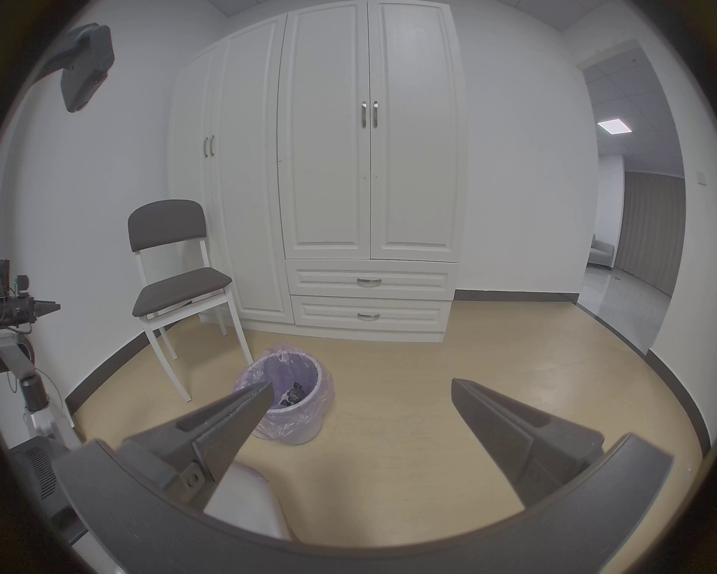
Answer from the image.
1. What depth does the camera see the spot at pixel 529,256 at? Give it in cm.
123 centimeters
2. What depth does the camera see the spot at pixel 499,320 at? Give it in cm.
115 centimeters
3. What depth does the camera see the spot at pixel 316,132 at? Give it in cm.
65 centimeters
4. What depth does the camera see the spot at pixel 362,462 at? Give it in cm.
45 centimeters
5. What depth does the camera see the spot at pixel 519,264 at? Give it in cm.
127 centimeters
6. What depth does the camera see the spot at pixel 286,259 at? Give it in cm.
88 centimeters
